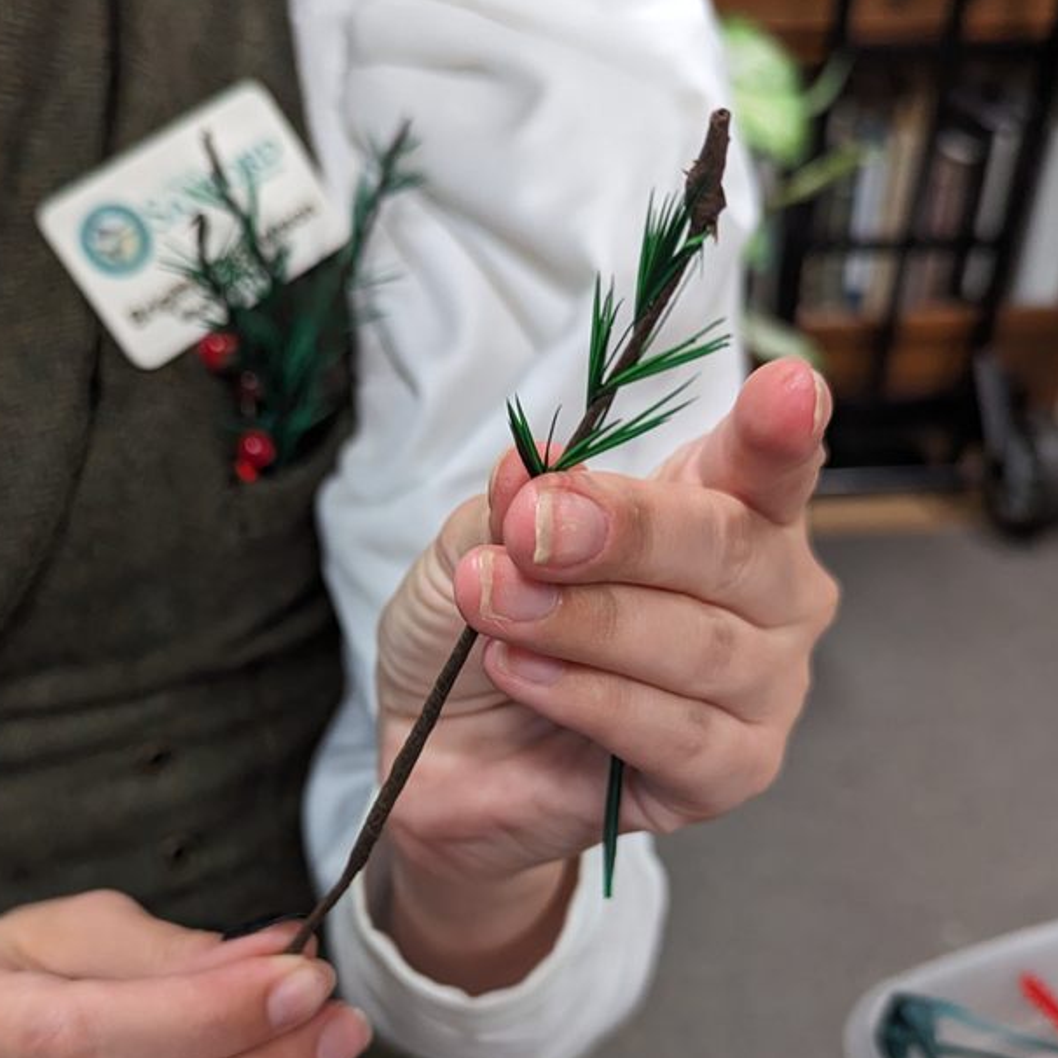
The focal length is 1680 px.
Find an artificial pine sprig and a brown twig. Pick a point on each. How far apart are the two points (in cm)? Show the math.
Artificial pine sprig: pixel (587, 439), depth ~ 30.6 cm
Brown twig: pixel (585, 426), depth ~ 29.9 cm
Gap in the image plane ~ 0.2 cm
Depth gap = 30.6 - 29.9 = 0.7 cm
Total distance = sqrt(gap in the image plane**2 + depth gap**2) = sqrt(0.2**2 + 0.7**2) = 0.7 cm
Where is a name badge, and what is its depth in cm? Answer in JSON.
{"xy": [164, 210], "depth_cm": 48.9}
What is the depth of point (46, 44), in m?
0.47
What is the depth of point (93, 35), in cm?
47.7
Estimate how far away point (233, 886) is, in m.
0.56
